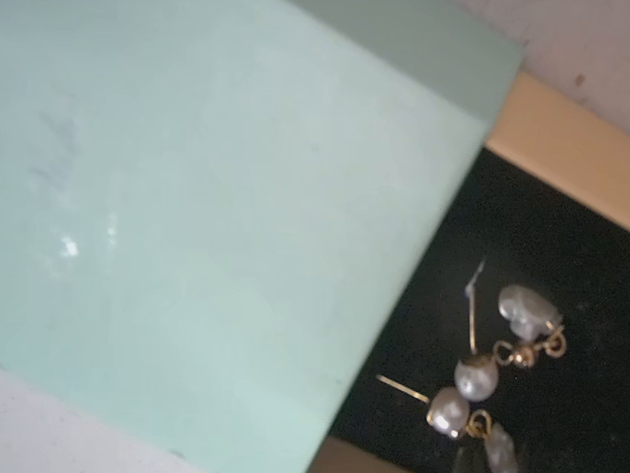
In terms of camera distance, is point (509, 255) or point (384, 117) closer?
point (384, 117)

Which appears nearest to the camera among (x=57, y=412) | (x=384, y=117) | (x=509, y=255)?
(x=384, y=117)

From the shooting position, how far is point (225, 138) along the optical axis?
0.069 m

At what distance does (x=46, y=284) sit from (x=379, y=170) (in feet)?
0.208

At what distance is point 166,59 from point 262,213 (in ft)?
0.073

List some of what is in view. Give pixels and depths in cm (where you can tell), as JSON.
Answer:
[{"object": "mint-green sleeve", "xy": [123, 86], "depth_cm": 7.1}, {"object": "earrings", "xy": [524, 325]}]

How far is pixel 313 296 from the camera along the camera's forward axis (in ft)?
0.256

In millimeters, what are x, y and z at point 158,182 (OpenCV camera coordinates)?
(-21, -8, 77)

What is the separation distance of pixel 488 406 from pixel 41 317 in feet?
0.300

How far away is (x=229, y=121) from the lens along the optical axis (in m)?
0.068

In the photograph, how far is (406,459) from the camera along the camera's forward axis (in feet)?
0.442

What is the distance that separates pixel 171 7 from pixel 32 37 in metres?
0.020

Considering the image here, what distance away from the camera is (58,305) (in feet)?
0.325

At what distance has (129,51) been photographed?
0.068m

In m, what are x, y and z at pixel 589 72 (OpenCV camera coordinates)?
(0.046, -0.026, 0.069)

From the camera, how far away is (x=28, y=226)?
91 millimetres

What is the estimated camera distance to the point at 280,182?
2.75 inches

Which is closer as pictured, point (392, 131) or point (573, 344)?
point (392, 131)
